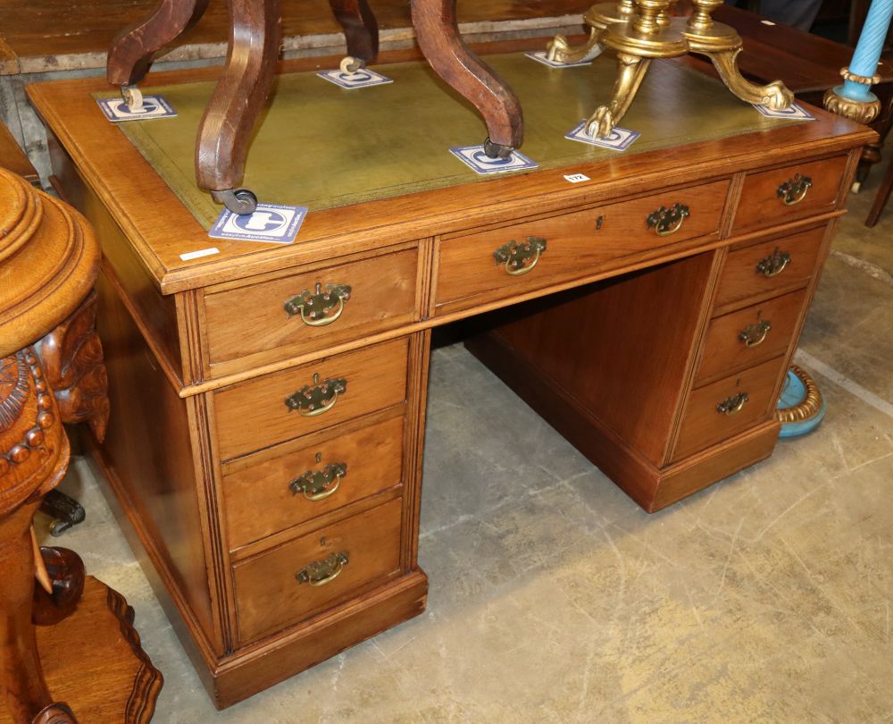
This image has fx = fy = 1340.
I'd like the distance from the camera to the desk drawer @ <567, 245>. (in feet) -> 6.8 feet
